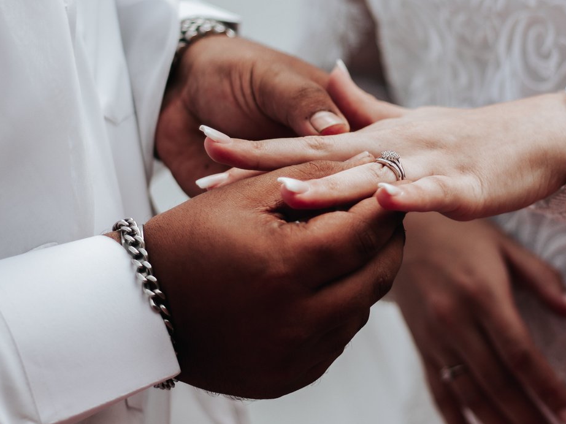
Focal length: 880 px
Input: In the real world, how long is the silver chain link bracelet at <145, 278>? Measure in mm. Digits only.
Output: 78
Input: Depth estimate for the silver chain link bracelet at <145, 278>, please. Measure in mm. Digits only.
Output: 394
